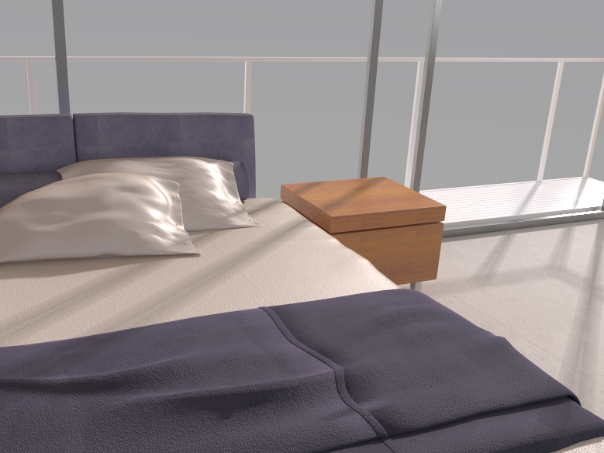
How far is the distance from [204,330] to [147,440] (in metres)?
0.52

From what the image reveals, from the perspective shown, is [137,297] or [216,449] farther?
[137,297]

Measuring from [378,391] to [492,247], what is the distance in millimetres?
3034

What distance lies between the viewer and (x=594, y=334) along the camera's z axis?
3.38 m

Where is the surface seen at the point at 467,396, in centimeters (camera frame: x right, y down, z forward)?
(40, 42, 168)

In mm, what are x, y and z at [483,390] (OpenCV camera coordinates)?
(450, 407, 1710)

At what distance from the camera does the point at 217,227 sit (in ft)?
9.23

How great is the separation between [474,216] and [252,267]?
2.78 meters

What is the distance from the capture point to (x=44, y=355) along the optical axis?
175cm

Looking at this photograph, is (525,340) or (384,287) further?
(525,340)

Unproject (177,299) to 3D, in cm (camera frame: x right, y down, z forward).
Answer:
(-40, 23, 217)

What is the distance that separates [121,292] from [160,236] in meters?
0.40

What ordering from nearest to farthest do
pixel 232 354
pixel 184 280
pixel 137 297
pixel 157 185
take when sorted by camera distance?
1. pixel 232 354
2. pixel 137 297
3. pixel 184 280
4. pixel 157 185

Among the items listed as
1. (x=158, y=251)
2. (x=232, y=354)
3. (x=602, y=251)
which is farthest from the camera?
(x=602, y=251)

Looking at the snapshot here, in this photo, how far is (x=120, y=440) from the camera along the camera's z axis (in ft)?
4.70

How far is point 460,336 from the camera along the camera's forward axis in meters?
1.98

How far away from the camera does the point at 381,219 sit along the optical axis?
3200mm

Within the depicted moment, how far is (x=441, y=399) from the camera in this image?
166 cm

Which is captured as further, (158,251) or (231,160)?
(231,160)

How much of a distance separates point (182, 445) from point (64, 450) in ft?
0.79

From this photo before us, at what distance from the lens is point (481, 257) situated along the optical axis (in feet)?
14.2

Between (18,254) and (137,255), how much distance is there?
0.41 metres

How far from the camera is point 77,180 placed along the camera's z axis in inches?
105
